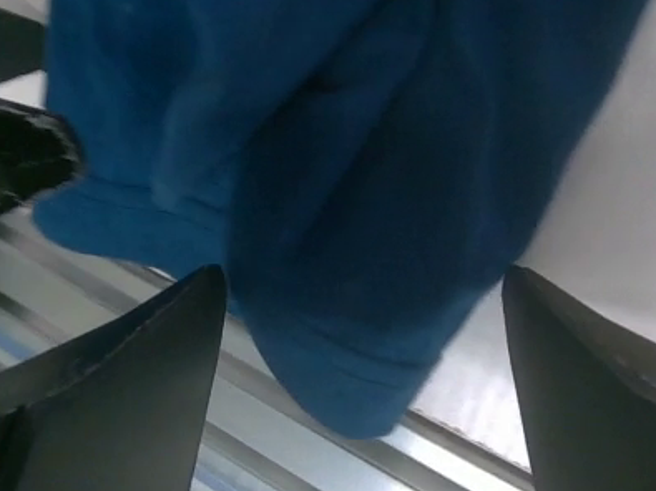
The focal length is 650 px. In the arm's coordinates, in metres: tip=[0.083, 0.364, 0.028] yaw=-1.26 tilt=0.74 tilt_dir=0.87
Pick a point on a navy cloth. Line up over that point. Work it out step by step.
Navy cloth: pixel (342, 22)
Going straight down, the gripper lands at: (359, 285)
Error right in the picture ≈ -0.001 m
Error up in the picture ≈ 0.058 m
Picture right, in the arm's axes = (cos(yaw), sin(yaw)) = (cos(-1.26), sin(-1.26)) = (0.306, -0.952)
Picture up, in the arm's axes = (-sin(yaw), cos(yaw)) = (0.952, 0.306)
Move = error right × picture right + error up × picture up = -0.001 × (0.306, -0.952) + 0.058 × (0.952, 0.306) = (0.055, 0.019) m
New position = tip + move = (0.083, 0.364) + (0.055, 0.019) = (0.138, 0.383) m
Length of the move = √(0.055² + 0.019²) = 0.058 m
Lined up before moving (within 0.02 m)? 0.058 ≥ 0.02, so no
